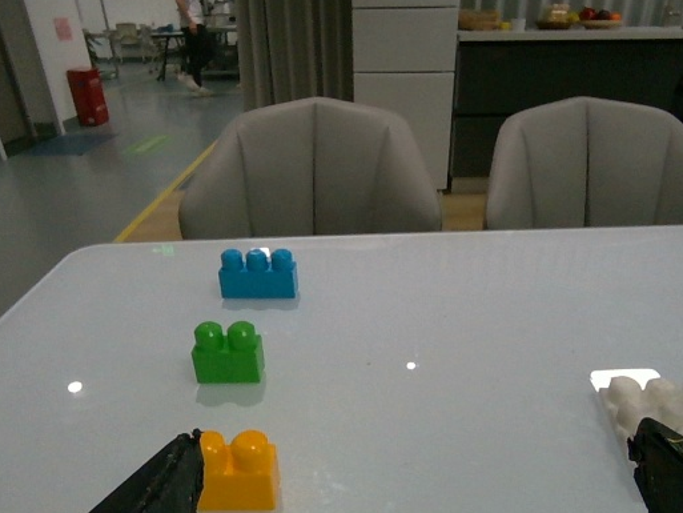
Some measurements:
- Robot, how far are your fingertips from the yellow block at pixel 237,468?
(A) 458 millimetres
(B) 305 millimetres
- B
